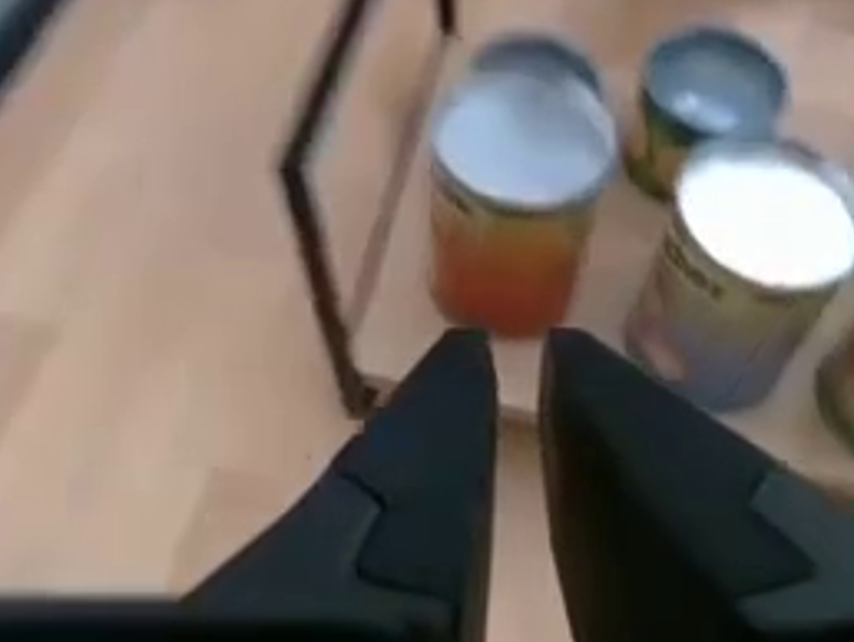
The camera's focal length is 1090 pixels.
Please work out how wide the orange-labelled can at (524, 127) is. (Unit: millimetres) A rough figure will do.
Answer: 59 mm
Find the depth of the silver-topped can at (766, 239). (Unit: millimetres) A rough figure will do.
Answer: 366 mm
